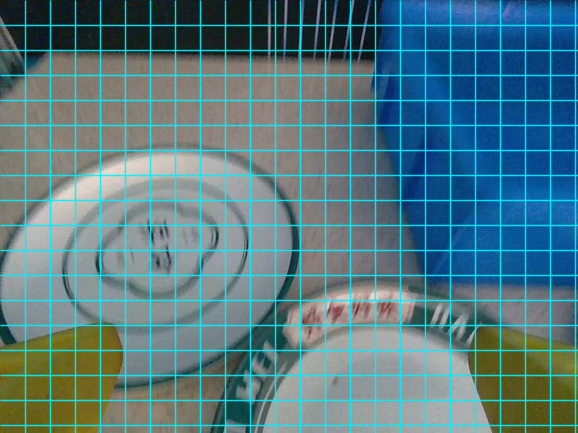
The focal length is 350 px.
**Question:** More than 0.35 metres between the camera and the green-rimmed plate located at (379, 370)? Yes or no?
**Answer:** no

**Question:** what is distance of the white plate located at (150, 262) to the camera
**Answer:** The depth is 0.230 metres.

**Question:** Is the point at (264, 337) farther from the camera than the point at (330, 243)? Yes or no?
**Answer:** no

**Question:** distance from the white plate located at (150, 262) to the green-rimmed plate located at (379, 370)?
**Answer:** About 0.155 metres, straight-line.

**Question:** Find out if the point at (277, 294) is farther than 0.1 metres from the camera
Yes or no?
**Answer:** yes

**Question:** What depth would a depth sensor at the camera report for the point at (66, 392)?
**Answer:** Estimated at 0.073 metres.

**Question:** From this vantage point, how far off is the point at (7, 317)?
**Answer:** That's 0.184 metres.

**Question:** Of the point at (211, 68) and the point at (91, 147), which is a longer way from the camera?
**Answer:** The point at (211, 68) is deeper.

